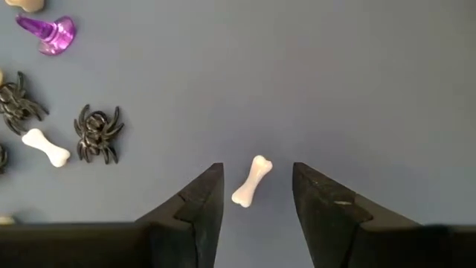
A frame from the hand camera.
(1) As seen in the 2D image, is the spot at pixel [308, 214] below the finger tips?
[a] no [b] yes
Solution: [b]
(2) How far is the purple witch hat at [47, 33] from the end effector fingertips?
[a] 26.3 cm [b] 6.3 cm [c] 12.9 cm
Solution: [c]
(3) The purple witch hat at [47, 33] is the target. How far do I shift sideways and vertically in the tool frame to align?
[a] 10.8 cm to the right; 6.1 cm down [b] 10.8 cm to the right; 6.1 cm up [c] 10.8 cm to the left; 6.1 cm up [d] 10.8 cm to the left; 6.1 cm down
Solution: [c]
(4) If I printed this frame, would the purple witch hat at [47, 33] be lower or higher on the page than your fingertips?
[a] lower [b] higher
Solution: [b]
